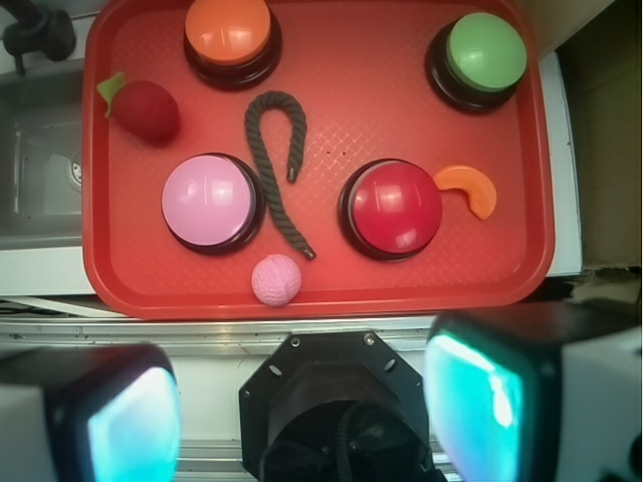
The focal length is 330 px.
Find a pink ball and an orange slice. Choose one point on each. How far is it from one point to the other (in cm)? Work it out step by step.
Pink ball: at (276, 278), depth ≈ 25.5 cm
Orange slice: at (470, 188), depth ≈ 28.2 cm
Offset across the image ≈ 18.1 cm
Depth offset = 28.2 − 25.5 = 2.7 cm
Distance = √(offset across the image² + depth offset²) = √(18.1² + 2.7²) = 18.3 cm
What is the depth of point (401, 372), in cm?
26.7
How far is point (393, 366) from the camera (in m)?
0.267
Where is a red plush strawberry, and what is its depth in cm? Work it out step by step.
Location: (148, 109)
Edges: (98, 90), (178, 122)
Span in pixels = √((178 − 98)² + (122 − 90)²) = 86 px
Real span ≈ 7.1 cm
Depth = focal length × real span ÷ span in pixels = 330 × 7.1 ÷ 86 = 27.2 cm
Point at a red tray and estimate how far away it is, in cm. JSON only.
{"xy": [322, 286], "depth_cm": 28.5}
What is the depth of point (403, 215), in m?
0.258
